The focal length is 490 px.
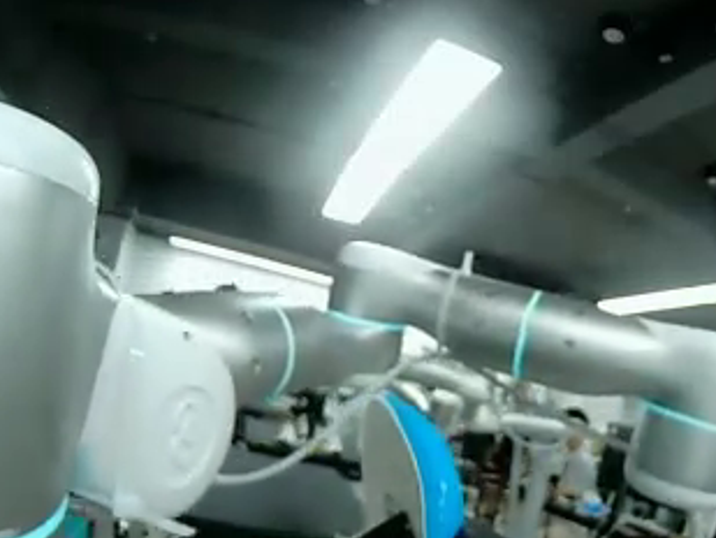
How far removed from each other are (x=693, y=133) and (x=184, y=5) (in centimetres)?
301.0

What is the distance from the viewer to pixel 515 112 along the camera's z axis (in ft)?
8.91

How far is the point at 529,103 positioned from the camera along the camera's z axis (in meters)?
2.61

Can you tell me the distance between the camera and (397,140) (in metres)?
2.26

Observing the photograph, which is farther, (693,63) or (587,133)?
(587,133)

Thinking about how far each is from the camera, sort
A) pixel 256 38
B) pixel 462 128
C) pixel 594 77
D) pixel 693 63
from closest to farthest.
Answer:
pixel 693 63, pixel 594 77, pixel 256 38, pixel 462 128

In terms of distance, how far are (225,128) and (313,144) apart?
2.442 ft

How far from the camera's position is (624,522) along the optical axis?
1.82 meters

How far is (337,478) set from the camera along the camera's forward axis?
214.5cm

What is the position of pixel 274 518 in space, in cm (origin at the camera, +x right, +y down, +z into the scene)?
(-27.1, 72.9, 131.8)

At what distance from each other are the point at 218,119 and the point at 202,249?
1.76m

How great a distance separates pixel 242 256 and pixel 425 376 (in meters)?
3.87

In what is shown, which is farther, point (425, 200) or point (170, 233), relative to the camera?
point (170, 233)

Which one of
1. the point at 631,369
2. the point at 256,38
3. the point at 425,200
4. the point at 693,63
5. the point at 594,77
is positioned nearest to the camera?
the point at 631,369

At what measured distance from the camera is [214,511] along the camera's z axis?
49.32 inches

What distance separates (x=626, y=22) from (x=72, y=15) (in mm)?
3228

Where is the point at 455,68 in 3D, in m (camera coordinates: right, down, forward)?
(0.342, -0.775, 1.736)

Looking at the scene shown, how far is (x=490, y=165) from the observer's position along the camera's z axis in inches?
130.01

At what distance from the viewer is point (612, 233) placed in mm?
3555

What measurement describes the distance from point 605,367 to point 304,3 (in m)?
2.49

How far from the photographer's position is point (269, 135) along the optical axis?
12.101ft

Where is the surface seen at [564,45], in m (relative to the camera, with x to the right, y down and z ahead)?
(0.967, -1.160, 2.116)

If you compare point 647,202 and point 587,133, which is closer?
point 587,133
